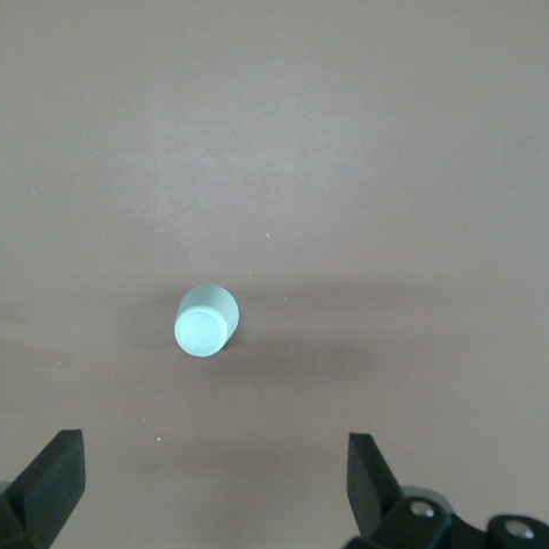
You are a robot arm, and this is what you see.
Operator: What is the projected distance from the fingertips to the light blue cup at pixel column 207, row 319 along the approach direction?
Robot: 30.5 centimeters
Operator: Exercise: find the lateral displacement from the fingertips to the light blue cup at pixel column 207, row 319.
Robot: left: 3.1 centimeters
